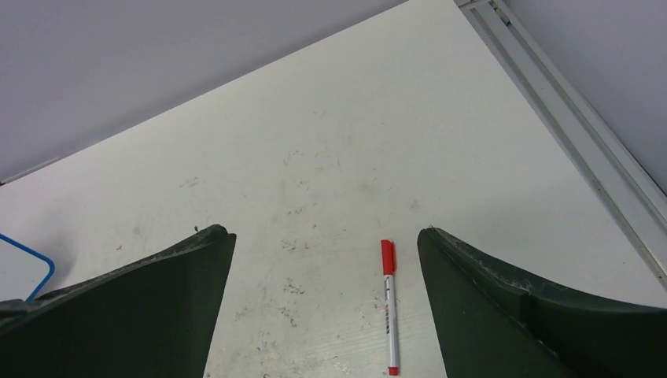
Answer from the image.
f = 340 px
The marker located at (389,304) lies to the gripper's right.
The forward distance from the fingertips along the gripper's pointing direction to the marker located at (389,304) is 60 mm.
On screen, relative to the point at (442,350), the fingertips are higher.
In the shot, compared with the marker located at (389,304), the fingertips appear higher.
